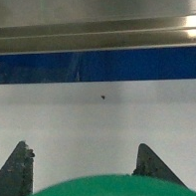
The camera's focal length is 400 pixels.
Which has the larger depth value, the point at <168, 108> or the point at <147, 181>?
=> the point at <168, 108>
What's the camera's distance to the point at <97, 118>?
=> 433 millimeters
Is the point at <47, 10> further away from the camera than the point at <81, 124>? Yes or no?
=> no
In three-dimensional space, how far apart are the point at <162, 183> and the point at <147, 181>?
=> 3 millimeters
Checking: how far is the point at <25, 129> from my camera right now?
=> 433 millimeters
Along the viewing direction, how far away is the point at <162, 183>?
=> 78 millimeters
